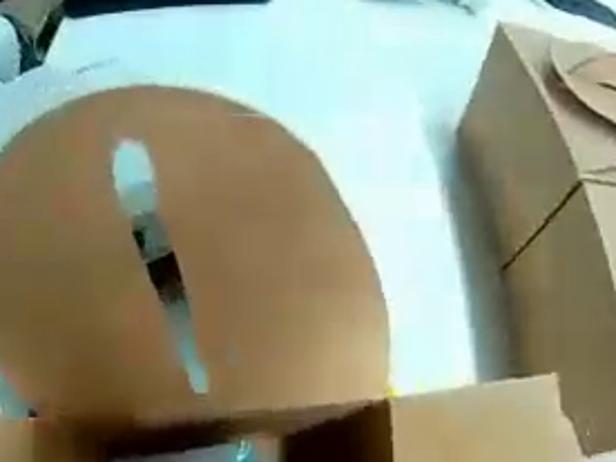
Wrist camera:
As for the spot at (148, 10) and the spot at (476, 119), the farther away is the spot at (148, 10).
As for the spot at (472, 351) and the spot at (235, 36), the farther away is the spot at (235, 36).
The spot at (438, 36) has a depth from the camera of 33 centimetres.
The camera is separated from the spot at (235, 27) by 32 centimetres.
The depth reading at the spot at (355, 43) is 32 centimetres.
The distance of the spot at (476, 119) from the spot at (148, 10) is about 25 centimetres.
